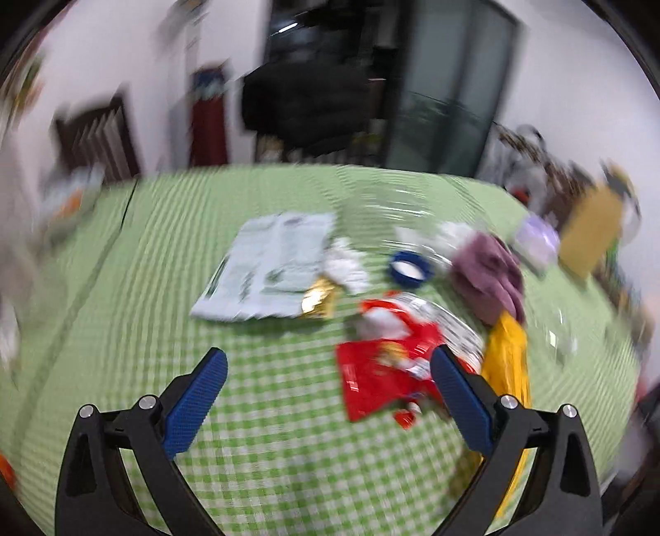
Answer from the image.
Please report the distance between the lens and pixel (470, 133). It's roughly 1.937 metres from the lens.
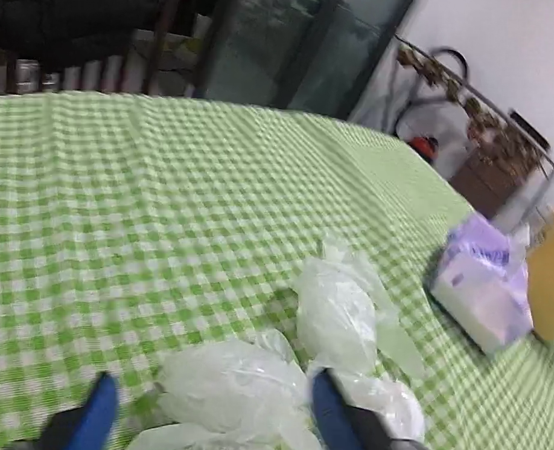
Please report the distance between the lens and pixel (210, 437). It's roughly 0.119 metres from the lens.
